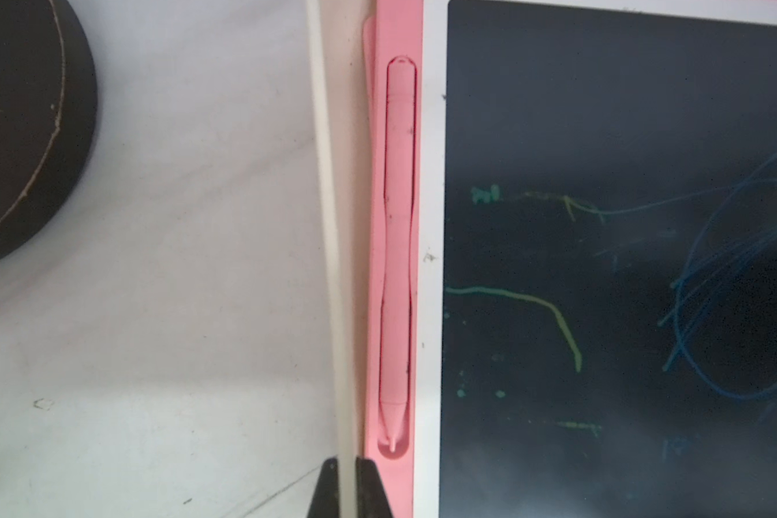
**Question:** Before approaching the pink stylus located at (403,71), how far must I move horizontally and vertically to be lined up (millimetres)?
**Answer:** 20 mm right and 81 mm up

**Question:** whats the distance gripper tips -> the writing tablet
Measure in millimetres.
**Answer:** About 116 mm

